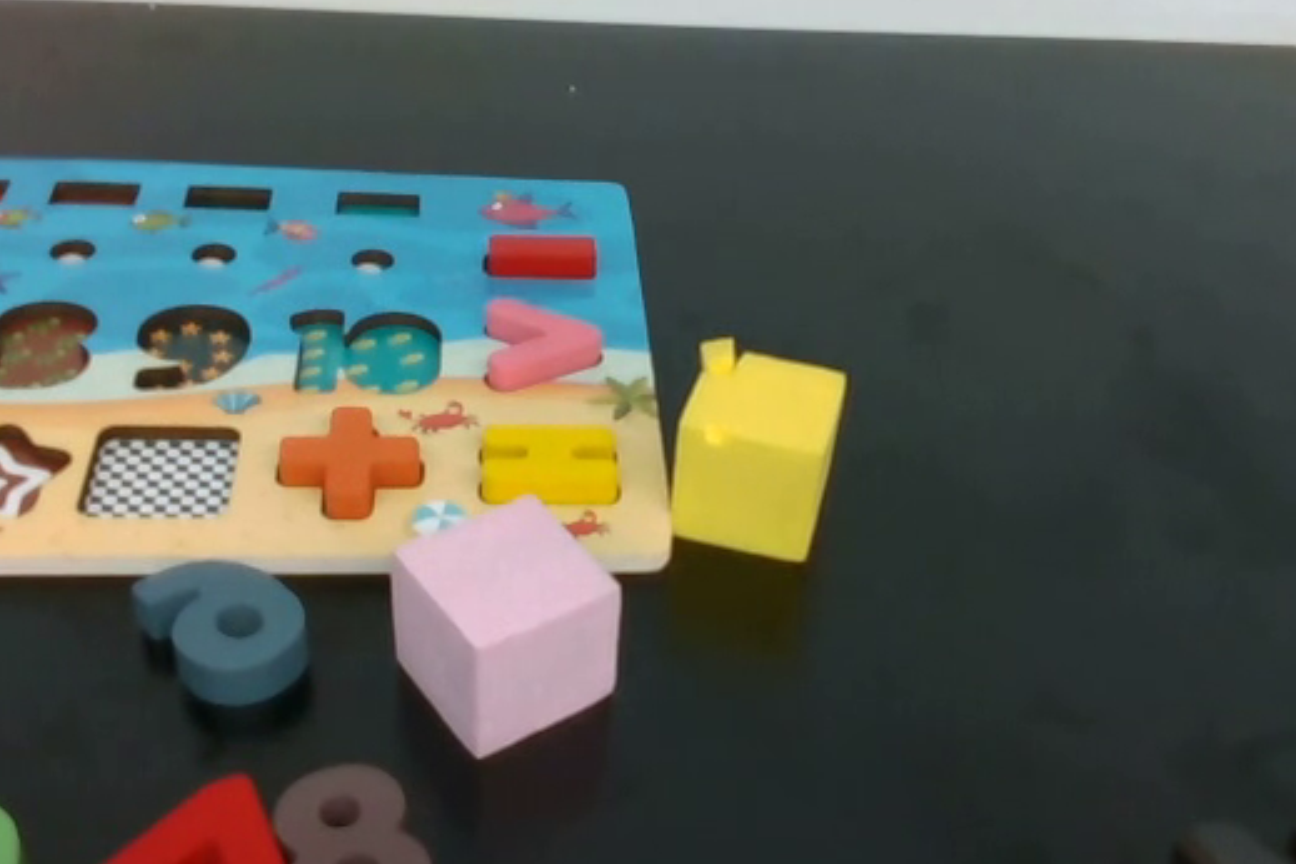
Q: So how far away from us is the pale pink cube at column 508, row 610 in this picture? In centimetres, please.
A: 26.8 centimetres.
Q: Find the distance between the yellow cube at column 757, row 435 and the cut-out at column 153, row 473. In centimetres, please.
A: 13.3 centimetres.
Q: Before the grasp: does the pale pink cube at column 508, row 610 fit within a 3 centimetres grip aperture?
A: No.
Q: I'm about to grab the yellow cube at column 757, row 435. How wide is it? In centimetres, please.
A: 3.2 centimetres.
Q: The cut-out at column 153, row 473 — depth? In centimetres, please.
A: 33.2 centimetres.
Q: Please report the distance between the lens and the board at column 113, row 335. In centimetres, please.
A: 37.0 centimetres.
